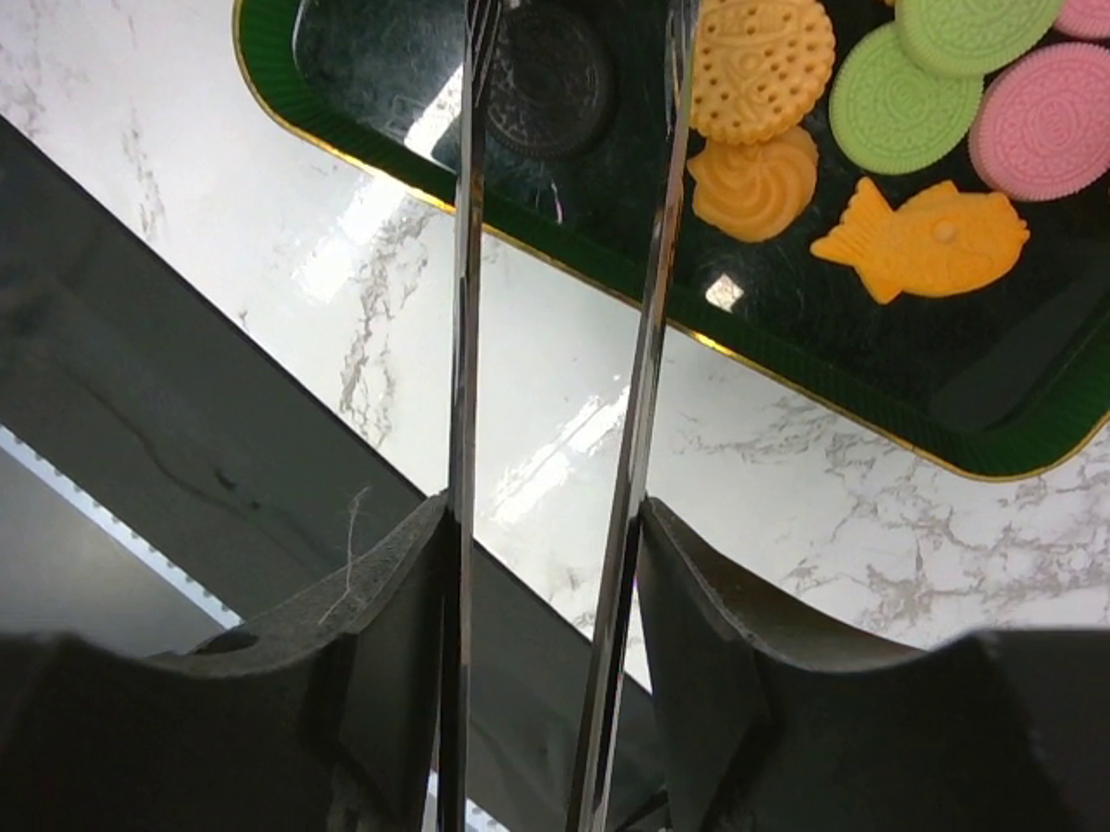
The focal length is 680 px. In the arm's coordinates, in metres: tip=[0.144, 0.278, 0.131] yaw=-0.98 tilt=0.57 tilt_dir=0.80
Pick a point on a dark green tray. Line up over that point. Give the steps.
Dark green tray: at (989, 380)
Where the gripper would land: (588, 375)
Offset right in the image ≈ 0.144 m
Offset up in the image ≈ 0.003 m
Image right, in the arm's axes = (cos(yaw), sin(yaw)) = (cos(-0.98), sin(-0.98)) = (0.557, -0.830)
Image up, in the arm's axes = (-sin(yaw), cos(yaw)) = (0.830, 0.557)
Move = offset right × image right + offset up × image up = 0.144 × (0.557, -0.830) + 0.003 × (0.830, 0.557) = (0.083, -0.118) m
Goal = tip + move = (0.144, 0.278) + (0.083, -0.118) = (0.227, 0.160) m
Distance to move = √(0.083² + (-0.118)²) = 0.144 m
Already lined up (within 0.02 m)? 0.144 ≥ 0.02, so no
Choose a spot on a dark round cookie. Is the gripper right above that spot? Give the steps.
Dark round cookie: at (552, 85)
Where the gripper would land: (588, 375)
Offset right in the image ≈ -0.011 m
Offset up in the image ≈ 0.101 m
Image right, in the arm's axes = (cos(yaw), sin(yaw)) = (cos(-0.98), sin(-0.98)) = (0.557, -0.830)
Image up, in the arm's axes = (-sin(yaw), cos(yaw)) = (0.830, 0.557)
Move = offset right × image right + offset up × image up = -0.011 × (0.557, -0.830) + 0.101 × (0.830, 0.557) = (0.078, 0.065) m
Goal = tip + move = (0.144, 0.278) + (0.078, 0.065) = (0.222, 0.343) m
Distance to move = √(0.078² + 0.065²) = 0.102 m
Lined up (within 0.02 m)? 0.102 ≥ 0.02, so no
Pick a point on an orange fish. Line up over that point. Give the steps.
Orange fish: at (949, 241)
Where the gripper would land: (588, 375)
Offset right in the image ≈ 0.116 m
Offset up in the image ≈ 0.052 m
Image right, in the arm's axes = (cos(yaw), sin(yaw)) = (cos(-0.98), sin(-0.98)) = (0.557, -0.830)
Image up, in the arm's axes = (-sin(yaw), cos(yaw)) = (0.830, 0.557)
Move = offset right × image right + offset up × image up = 0.116 × (0.557, -0.830) + 0.052 × (0.830, 0.557) = (0.108, -0.067) m
Goal = tip + move = (0.144, 0.278) + (0.108, -0.067) = (0.252, 0.211) m
Distance to move = √(0.108² + (-0.067)²) = 0.127 m
Already lined up (within 0.02 m)? 0.127 ≥ 0.02, so no
